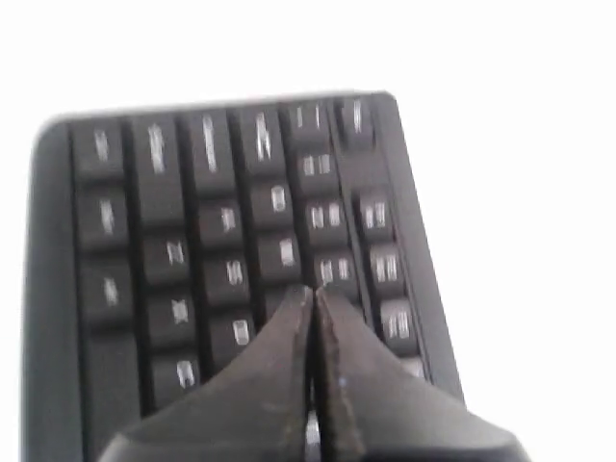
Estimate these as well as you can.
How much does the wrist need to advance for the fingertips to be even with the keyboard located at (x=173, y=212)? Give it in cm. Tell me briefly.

Roughly 5.5 centimeters ahead of the tips.

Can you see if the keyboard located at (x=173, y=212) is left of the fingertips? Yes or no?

Yes

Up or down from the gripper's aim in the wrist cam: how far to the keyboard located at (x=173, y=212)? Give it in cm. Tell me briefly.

Estimate: 1.6 centimeters up.

